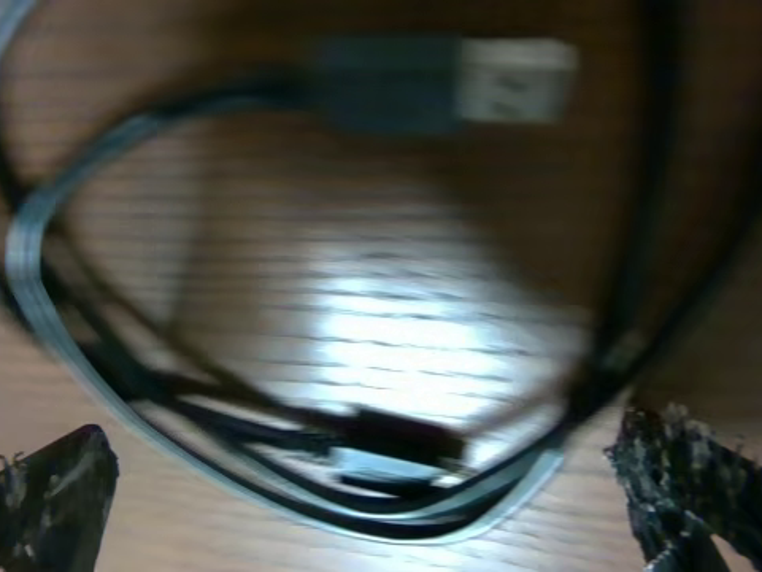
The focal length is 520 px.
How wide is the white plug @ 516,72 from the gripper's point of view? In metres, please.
0.011 metres

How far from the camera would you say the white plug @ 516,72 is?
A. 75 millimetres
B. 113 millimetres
A

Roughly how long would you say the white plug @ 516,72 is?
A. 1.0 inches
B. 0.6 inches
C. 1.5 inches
B

